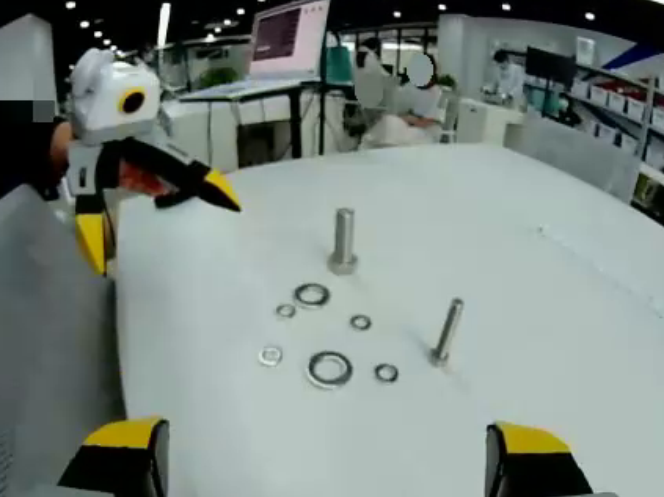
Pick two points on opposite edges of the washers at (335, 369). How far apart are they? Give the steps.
Actual size ≈ 3.3 cm
Edges: (308, 366), (351, 372)
Size in the image = √((351 − 308)² + (372 − 366)²) = 43 px
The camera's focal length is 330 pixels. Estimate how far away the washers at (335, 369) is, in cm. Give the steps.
Depth = focal length × actual size ÷ size in the image = 330 × 3.3 ÷ 43 = 25.3 cm
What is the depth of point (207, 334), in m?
0.276
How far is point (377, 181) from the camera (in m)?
0.588
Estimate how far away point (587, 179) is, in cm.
80.4
